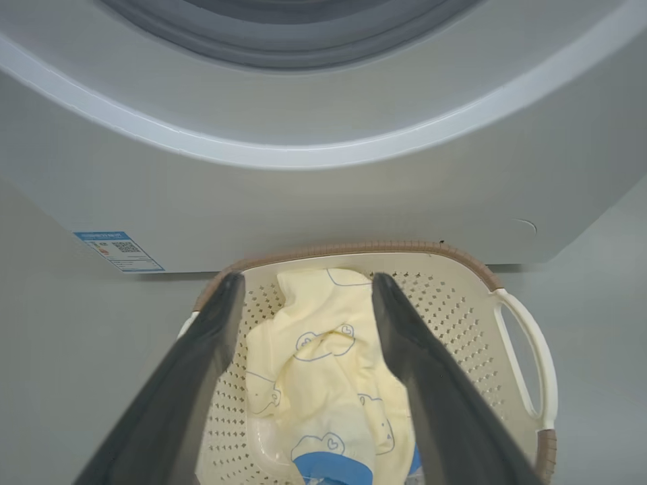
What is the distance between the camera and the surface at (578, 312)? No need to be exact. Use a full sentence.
Measured from the camera, the surface at (578, 312) is 43cm away.
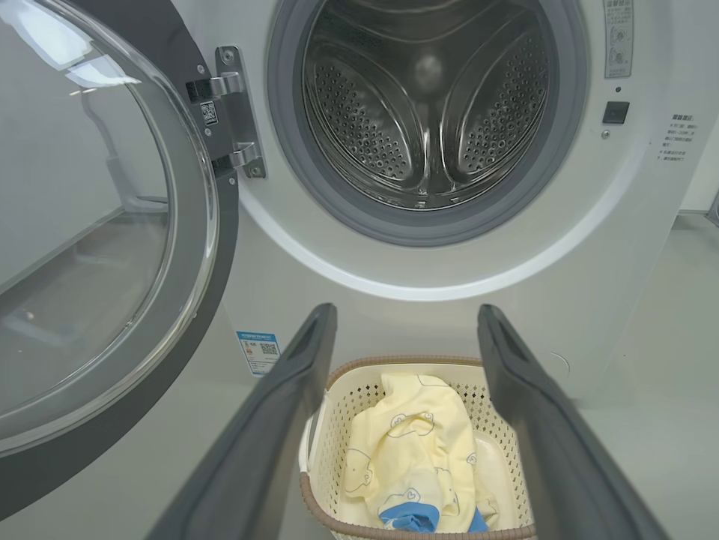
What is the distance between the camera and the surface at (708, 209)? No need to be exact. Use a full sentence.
Measured from the camera, the surface at (708, 209) is 96cm away.
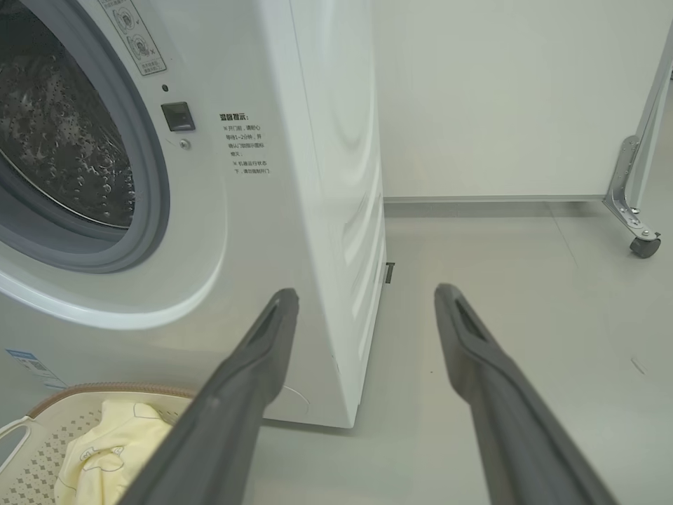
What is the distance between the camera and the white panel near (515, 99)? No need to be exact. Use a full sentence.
Measured from the camera, the white panel near (515, 99) is 76cm away.
